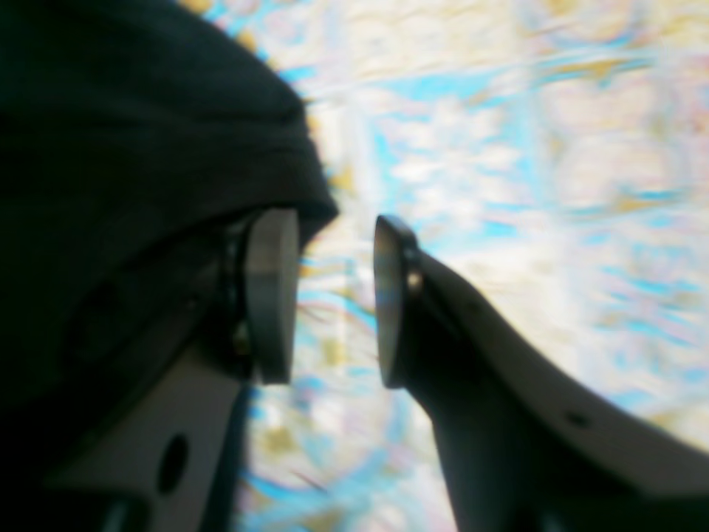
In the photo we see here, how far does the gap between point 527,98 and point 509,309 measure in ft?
0.349

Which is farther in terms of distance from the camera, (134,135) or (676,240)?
(676,240)

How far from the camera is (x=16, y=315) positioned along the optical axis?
0.145m

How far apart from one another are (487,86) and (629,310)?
0.134m

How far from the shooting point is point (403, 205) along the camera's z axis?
190 mm

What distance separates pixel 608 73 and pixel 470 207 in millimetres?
112

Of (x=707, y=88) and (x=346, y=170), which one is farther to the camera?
(x=707, y=88)

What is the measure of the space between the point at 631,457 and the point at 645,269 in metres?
0.209

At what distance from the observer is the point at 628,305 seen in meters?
0.215

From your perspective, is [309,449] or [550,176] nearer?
[309,449]

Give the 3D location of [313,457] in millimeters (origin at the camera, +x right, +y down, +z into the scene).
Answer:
(-18, 82, 172)

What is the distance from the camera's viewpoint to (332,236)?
0.181 meters

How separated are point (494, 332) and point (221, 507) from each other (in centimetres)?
14.7

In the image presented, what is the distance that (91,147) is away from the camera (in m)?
0.151

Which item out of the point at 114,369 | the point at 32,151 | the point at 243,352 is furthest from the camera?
the point at 32,151

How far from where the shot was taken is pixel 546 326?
0.203 m

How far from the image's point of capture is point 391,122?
7.52 inches

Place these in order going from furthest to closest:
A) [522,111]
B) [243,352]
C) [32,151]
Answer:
[522,111] → [32,151] → [243,352]

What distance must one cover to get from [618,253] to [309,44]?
0.606ft

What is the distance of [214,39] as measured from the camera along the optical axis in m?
0.172

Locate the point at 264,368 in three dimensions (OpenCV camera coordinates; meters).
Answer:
(-0.021, 0.024, 0.093)

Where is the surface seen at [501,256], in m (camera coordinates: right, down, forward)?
(0.070, -0.005, 0.200)

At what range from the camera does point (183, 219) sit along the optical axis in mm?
157
